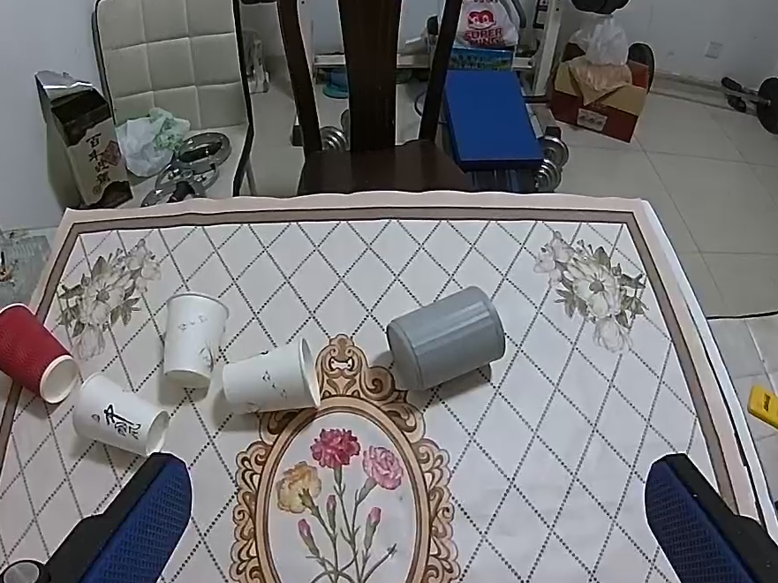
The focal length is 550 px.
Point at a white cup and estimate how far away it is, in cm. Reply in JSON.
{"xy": [277, 381], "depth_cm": 51.0}
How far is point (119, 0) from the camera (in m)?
1.090
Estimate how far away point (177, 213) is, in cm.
72.7
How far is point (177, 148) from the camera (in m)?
1.246
